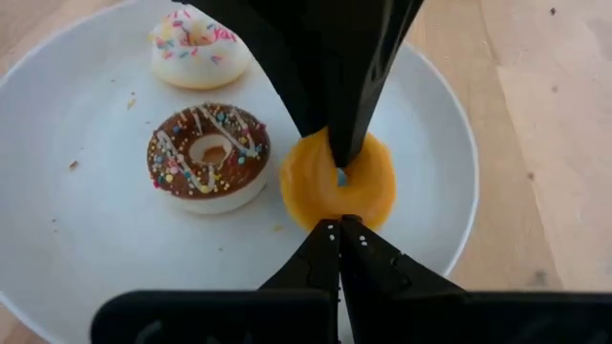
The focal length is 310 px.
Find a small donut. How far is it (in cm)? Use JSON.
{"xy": [333, 182], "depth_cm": 11.1}
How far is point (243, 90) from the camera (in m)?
0.16
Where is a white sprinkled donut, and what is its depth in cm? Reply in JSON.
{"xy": [196, 48], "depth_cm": 14.4}
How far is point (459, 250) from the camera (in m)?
0.10
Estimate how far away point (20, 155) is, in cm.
11.7
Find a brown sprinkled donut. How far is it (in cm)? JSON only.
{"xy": [208, 158], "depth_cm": 12.0}
